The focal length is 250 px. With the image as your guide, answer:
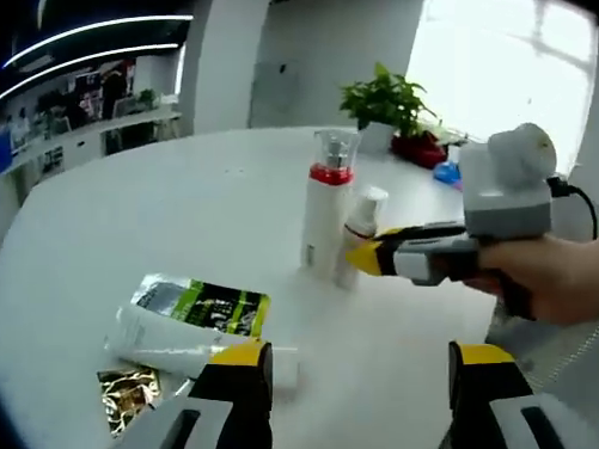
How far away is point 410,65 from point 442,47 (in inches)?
14.68

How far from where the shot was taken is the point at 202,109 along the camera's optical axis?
237.6 centimetres

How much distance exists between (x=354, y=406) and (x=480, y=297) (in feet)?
0.773

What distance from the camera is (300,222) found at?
41.5cm

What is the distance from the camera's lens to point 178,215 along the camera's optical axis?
40.8 centimetres

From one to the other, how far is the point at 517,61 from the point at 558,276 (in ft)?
7.754

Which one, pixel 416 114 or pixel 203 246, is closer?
pixel 203 246

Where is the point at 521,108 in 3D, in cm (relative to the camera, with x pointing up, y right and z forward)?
(101.6, 172.6, 129.8)

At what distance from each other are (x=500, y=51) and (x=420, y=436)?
2.508 metres

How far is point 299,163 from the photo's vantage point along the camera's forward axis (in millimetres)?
715

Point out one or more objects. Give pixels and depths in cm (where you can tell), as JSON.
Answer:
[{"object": "potted plant", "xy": [390, 104], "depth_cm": 81.2}, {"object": "green-and-black sachet", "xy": [202, 305], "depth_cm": 24.4}, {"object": "smaller white bottle", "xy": [358, 234], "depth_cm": 24.1}, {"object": "round white table", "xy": [185, 200], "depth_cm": 46.1}, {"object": "white tube", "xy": [173, 349], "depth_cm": 16.9}, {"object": "crumpled gold foil packet", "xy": [127, 391]}]

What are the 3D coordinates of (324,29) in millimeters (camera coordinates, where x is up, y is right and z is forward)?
(2288, 147, 2316)

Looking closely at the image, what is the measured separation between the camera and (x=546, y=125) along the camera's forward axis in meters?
1.172

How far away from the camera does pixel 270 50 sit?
290.2 cm

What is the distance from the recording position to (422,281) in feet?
0.560

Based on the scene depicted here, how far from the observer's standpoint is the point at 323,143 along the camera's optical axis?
23.0 cm

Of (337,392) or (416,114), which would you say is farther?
(416,114)

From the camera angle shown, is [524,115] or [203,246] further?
[524,115]
